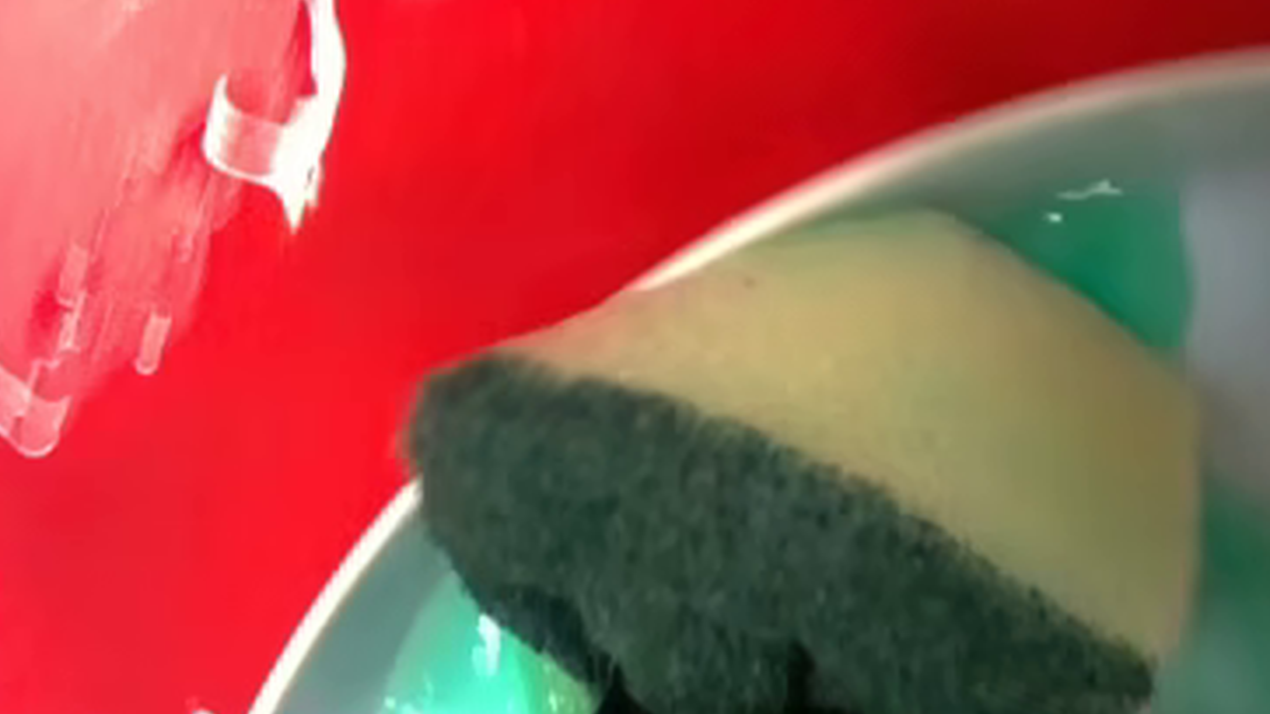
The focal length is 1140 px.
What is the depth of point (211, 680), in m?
0.103
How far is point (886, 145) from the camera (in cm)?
9.7
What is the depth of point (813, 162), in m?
0.097
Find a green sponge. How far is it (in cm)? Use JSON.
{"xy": [837, 460], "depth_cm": 7.8}
